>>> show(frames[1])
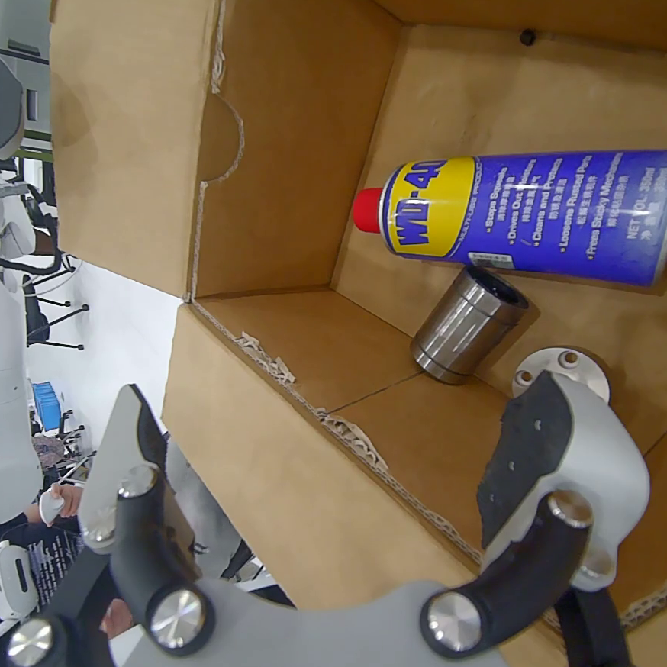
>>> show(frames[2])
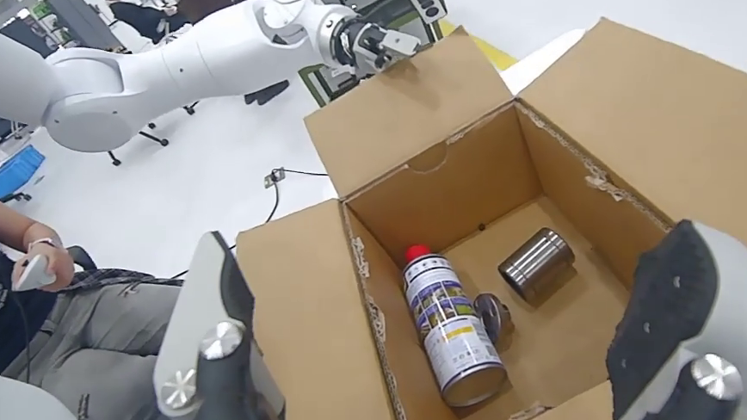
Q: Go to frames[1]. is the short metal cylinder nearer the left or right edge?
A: right
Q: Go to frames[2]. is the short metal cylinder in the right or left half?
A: right
